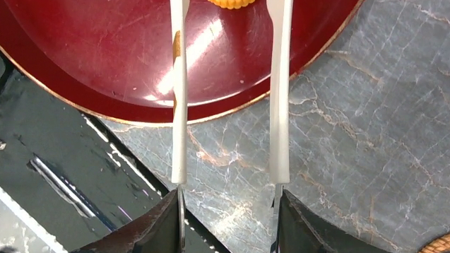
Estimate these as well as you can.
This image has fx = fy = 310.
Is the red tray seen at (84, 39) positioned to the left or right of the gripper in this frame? left
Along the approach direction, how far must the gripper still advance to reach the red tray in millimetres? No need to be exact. 136
